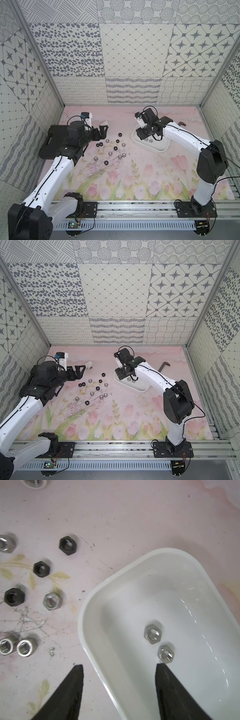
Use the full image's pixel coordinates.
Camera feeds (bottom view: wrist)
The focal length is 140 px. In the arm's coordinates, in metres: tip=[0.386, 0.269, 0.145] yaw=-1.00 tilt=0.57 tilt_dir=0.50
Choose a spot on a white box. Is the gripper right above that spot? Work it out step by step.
White box: pixel (213, 632)
Going straight down, the gripper lands at: (115, 636)
Gap right in the image ≈ 0.142 m
Gap up in the image ≈ 0.010 m
Image right, in the arm's axes = (cos(yaw), sin(yaw)) = (cos(-1.00), sin(-1.00)) = (0.540, -0.841)
Image up, in the arm's axes = (-sin(yaw), cos(yaw)) = (0.841, 0.540)
Move = gap right × image right + gap up × image up = 0.142 × (0.540, -0.841) + 0.010 × (0.841, 0.540) = (0.085, -0.114) m
Goal = tip + move = (0.386, 0.269) + (0.085, -0.114) = (0.471, 0.155) m
Length of the move = √(0.085² + (-0.114)²) = 0.142 m
Lined up (within 0.02 m)? 0.142 ≥ 0.02, so no
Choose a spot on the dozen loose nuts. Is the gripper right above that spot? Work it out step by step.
Dozen loose nuts: pixel (52, 601)
Going straight down, the gripper lands at: (115, 636)
Gap right in the image ≈ -0.102 m
Gap up in the image ≈ 0.051 m
Image right, in the arm's axes = (cos(yaw), sin(yaw)) = (cos(-1.00), sin(-1.00)) = (0.540, -0.841)
Image up, in the arm's axes = (-sin(yaw), cos(yaw)) = (0.841, 0.540)
Move = gap right × image right + gap up × image up = -0.102 × (0.540, -0.841) + 0.051 × (0.841, 0.540) = (-0.012, 0.113) m
Goal = tip + move = (0.386, 0.269) + (-0.012, 0.113) = (0.374, 0.382) m
Length of the move = √((-0.012)² + 0.113²) = 0.114 m
Lined up (within 0.02 m)? 0.114 ≥ 0.02, so no
